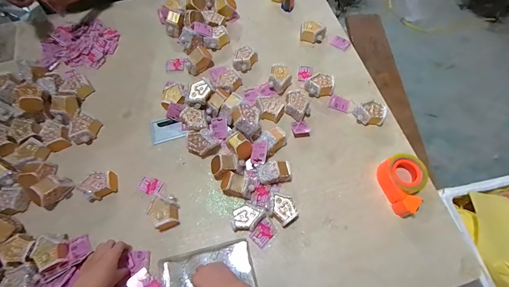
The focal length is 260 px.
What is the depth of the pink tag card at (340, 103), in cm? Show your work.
Edge pixels: (329, 100), (349, 107)
Physical span ≈ 6.4 cm
Apparent span = √((349 − 329)² + (107 − 100)²) = 21 px
Distance = focal length × physical span / apparent span = 260 × 6.4 / 21 = 79.2 cm
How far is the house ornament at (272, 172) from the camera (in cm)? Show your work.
Edge pixels: (256, 174), (290, 169)
Physical span ≈ 9.0 cm
Apparent span = √((290 − 256)² + (174 − 169)²) = 34 px
Distance = focal length × physical span / apparent span = 260 × 9.0 / 34 = 68.8 cm
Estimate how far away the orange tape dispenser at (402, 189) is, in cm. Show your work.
Edge pixels: (402, 153), (402, 217)
Physical span ≈ 16.5 cm
Apparent span = 217 − 153 = 64 px
Distance = focal length × physical span / apparent span = 260 × 16.5 / 64 = 67.0 cm
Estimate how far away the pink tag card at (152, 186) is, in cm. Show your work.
Edge pixels: (141, 180), (160, 190)
Physical span ≈ 5.9 cm
Apparent span = √((160 − 141)² + (190 − 180)²) = 21 px
Distance = focal length × physical span / apparent span = 260 × 5.9 / 21 = 73.0 cm
